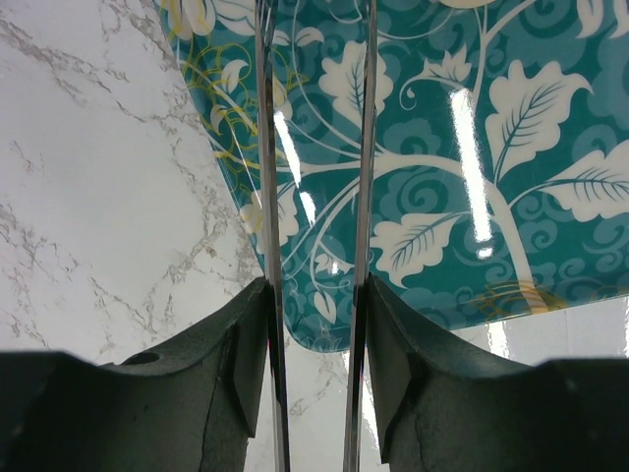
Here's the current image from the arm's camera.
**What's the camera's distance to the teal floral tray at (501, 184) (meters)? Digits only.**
0.204

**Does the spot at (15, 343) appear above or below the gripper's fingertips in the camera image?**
below

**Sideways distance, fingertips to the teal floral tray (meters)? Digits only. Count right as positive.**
0.098

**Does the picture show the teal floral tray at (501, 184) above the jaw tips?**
yes

